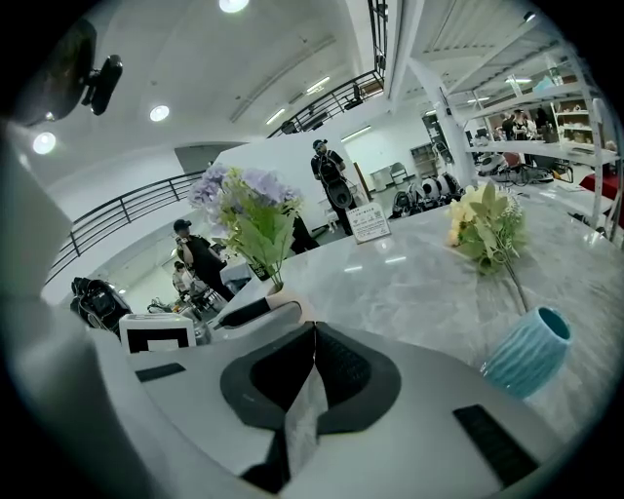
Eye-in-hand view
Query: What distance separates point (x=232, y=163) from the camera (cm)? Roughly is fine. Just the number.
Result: 364
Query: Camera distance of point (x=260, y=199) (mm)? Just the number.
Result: 153
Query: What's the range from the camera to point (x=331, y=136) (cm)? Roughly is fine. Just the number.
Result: 287
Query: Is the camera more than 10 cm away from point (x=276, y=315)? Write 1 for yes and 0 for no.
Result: 1
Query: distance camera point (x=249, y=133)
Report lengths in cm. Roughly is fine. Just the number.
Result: 562
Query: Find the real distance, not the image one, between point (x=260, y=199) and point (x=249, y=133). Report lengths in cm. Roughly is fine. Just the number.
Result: 847
